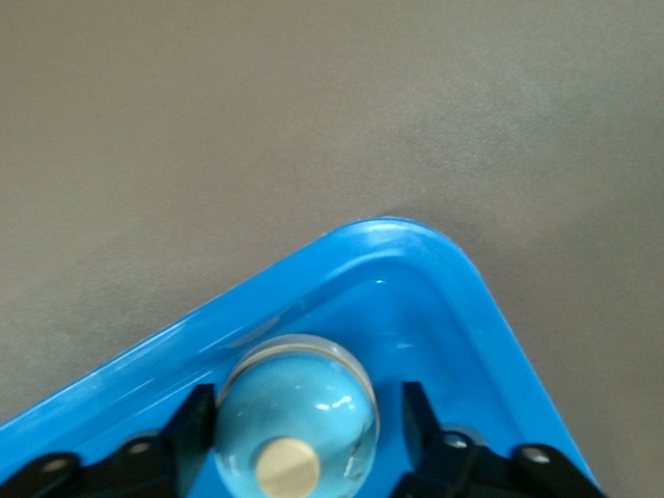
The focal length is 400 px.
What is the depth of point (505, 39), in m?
0.165
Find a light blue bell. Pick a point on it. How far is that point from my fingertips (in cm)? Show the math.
Where the fingertips would meet: pixel (307, 396), depth ≈ 16.4 cm
Light blue bell: pixel (299, 406), depth ≈ 12.9 cm
Forward = object depth - fingertip depth = 12.9 - 16.4 = -3.5 cm
Right of the fingertips ≈ 0.0 cm
Down from the fingertips ≈ -1.0 cm
Total distance = sqrt(forward^2 + right^2 + down^2) = sqrt((-3.5)^2 + 0.0^2 + (-1.0)^2) = 3.6 cm
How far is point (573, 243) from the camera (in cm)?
16.8
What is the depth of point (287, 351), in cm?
14.4
